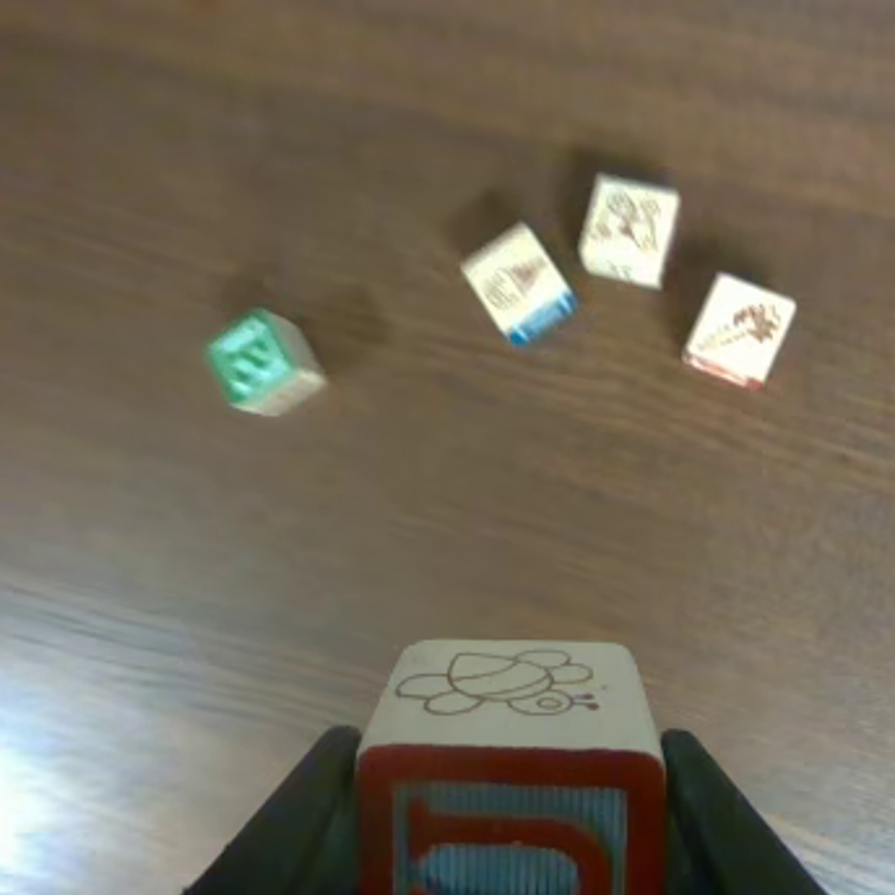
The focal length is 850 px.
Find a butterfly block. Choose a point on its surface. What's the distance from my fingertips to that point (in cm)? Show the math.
Where the fingertips would meet: pixel (503, 776), depth ≈ 9.5 cm
Butterfly block: pixel (508, 758), depth ≈ 7.3 cm
Forward = object depth - fingertip depth = 7.3 - 9.5 = -2.2 cm
Right of the fingertips ≈ 0.0 cm
Down from the fingertips ≈ -0.9 cm
Total distance = √(forward² + right² + down²) = √((-2.2)² + 0.0² + (-0.9)²) = 2.4 cm
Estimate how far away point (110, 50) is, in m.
0.381
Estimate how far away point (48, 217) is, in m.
0.384
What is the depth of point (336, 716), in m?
0.357
